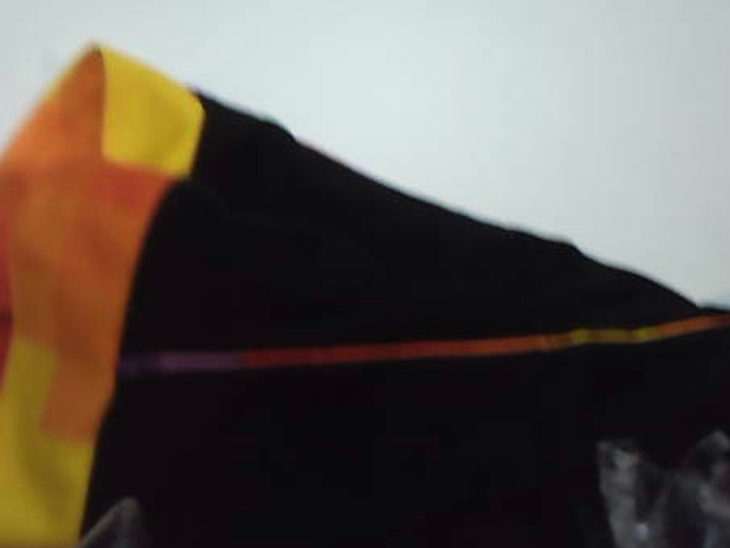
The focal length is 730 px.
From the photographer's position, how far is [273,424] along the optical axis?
9.14 inches

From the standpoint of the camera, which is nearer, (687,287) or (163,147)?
(163,147)

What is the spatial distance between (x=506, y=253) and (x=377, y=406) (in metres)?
0.09

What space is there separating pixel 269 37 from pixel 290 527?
0.17 meters

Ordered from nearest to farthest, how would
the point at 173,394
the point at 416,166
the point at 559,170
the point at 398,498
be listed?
1. the point at 173,394
2. the point at 398,498
3. the point at 416,166
4. the point at 559,170

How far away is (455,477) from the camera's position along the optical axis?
25.8cm

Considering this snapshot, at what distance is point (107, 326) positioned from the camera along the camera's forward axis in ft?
0.69

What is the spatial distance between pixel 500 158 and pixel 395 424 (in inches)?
5.42

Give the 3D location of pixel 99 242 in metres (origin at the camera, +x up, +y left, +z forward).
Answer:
(0.009, 0.073, 0.210)

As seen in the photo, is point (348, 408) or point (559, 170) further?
point (559, 170)

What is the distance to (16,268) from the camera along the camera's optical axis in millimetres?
202

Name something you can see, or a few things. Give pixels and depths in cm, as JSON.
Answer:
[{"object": "hem", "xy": [44, 340], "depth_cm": 20.3}]

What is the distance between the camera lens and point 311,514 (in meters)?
0.23

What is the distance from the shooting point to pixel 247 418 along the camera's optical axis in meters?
0.23

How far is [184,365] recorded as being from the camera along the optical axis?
0.22m

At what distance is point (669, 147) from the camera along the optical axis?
402 millimetres

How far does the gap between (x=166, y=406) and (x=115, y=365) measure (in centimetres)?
1.9

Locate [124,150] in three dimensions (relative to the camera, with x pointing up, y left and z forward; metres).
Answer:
(0.036, 0.070, 0.219)
